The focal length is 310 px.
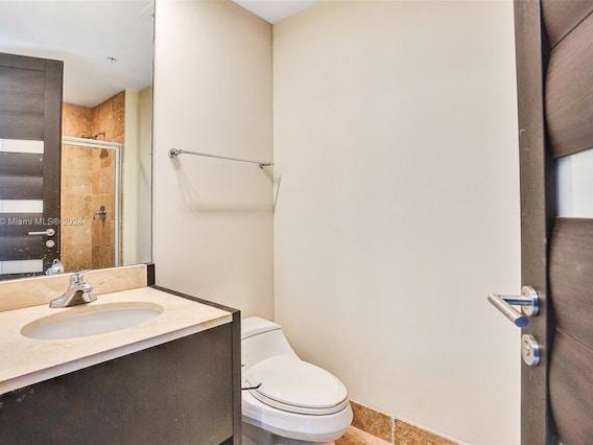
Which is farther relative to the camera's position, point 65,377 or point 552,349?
point 65,377

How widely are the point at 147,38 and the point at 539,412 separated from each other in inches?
73.0

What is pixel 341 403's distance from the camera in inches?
49.2

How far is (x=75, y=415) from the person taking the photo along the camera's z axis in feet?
2.24

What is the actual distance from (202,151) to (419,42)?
1.18 metres

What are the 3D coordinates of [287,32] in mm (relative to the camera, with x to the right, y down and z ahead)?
(-58, -1197, 1964)

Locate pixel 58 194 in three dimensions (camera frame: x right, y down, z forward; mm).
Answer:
(-917, -107, 1161)

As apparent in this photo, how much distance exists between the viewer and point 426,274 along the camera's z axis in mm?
1468

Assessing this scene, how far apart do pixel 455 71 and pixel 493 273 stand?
2.85 feet

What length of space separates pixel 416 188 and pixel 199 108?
117 cm

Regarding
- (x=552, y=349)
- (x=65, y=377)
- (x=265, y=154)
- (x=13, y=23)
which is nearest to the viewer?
(x=552, y=349)

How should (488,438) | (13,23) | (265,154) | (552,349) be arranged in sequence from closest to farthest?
(552,349) → (13,23) → (488,438) → (265,154)

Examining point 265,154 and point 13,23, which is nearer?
point 13,23

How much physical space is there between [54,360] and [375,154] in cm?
148

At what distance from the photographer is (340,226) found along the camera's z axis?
5.68ft

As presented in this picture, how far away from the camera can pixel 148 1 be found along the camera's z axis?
140 centimetres

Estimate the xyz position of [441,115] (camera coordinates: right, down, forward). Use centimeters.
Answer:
(64, -48, 142)

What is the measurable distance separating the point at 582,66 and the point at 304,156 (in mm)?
1465

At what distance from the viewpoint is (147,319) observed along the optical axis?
3.72 ft

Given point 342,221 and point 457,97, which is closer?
point 457,97

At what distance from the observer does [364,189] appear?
1.64m

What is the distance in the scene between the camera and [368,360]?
5.40ft
